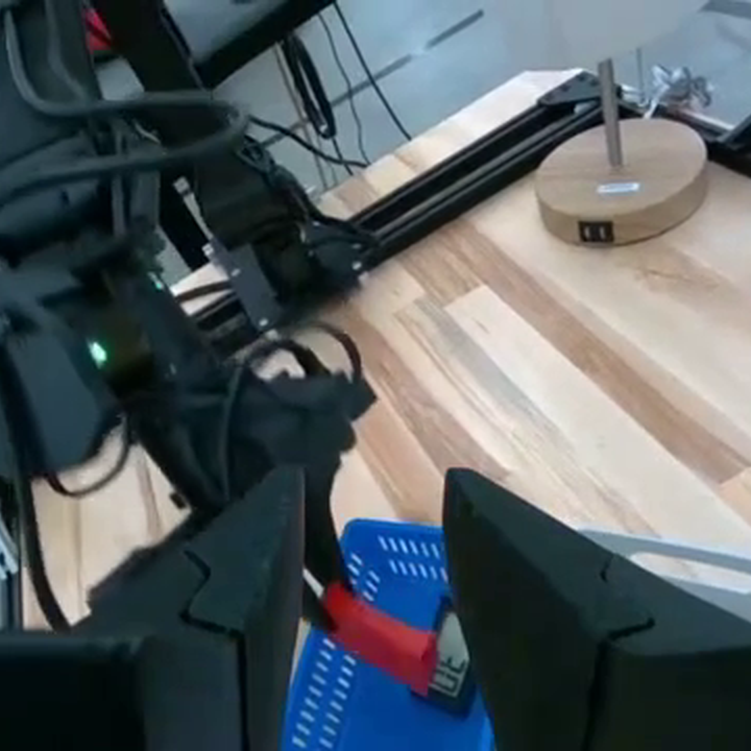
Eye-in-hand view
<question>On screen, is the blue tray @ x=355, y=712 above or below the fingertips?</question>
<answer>The blue tray @ x=355, y=712 appears below the fingertips in the picture.</answer>
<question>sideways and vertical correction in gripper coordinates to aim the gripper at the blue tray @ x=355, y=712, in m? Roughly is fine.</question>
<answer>In the gripper frame, pointing the fingers straight at the blue tray @ x=355, y=712 calls for a shift of 0.02 m to the right and 0.28 m down.</answer>
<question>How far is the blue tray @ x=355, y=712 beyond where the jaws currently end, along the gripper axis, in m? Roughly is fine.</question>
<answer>Only counting the approach direction, the blue tray @ x=355, y=712 is forward of the fingertip plane by 0.22 m.</answer>
